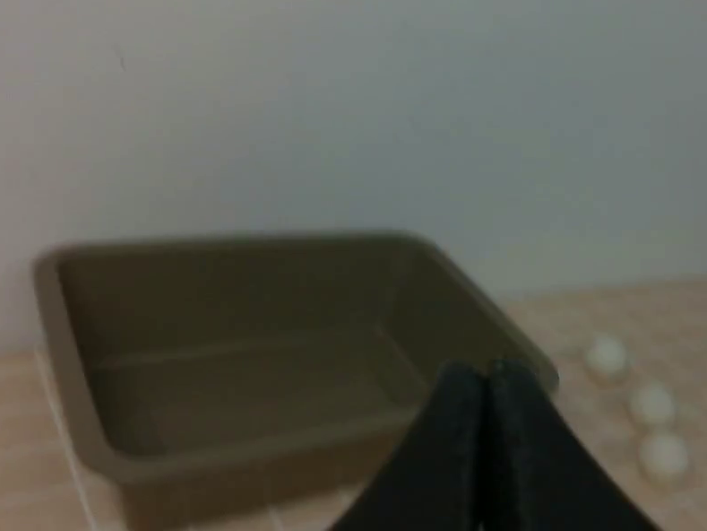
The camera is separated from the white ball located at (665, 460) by 60.8 centimeters.
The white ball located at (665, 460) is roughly 3.7 centimeters across.
